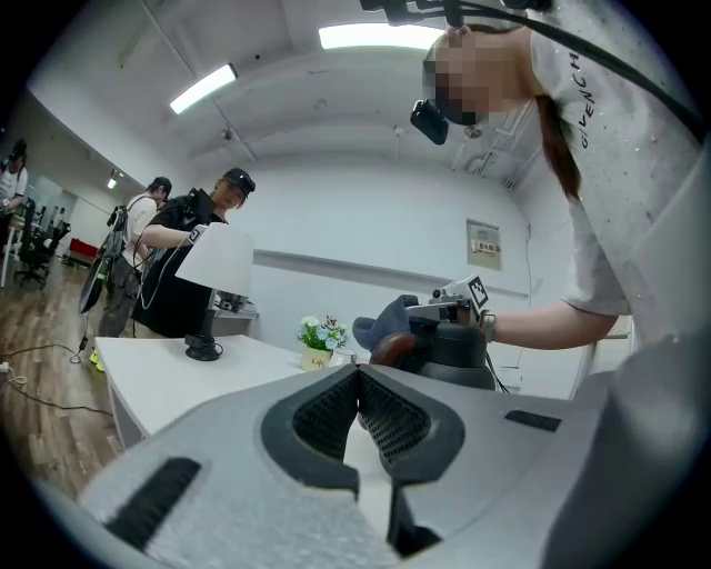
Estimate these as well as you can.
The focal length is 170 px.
How much is the distance from the kettle seen at <458, 353> to pixel <361, 219>? Give it in feet. Return JSON.
Answer:
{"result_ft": 6.3}
What is the true 3D distance from pixel <426, 139> to pixel <314, 265>? Give it in feet. Return JSON.
Answer:
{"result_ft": 7.2}
Which one is deeper in the image, pixel <314, 265> or the kettle seen at <458, 353>? Return JSON.
Answer:
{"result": "pixel <314, 265>"}
distance pixel <213, 287> and pixel <341, 212>
Give it in feet. Return JSON.
Answer:
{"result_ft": 6.0}
